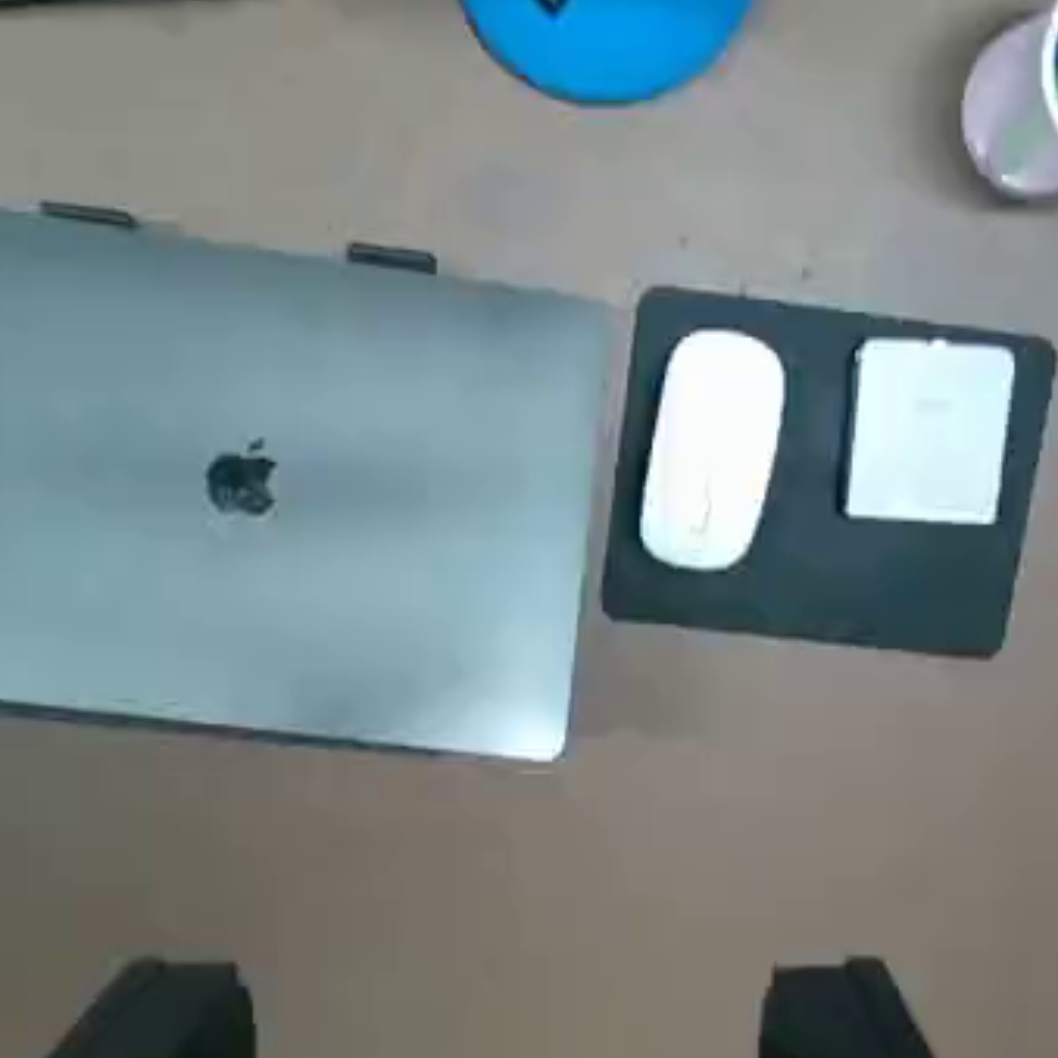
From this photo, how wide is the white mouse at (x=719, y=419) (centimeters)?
5.7 cm
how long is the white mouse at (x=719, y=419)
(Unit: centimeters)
11.3 cm
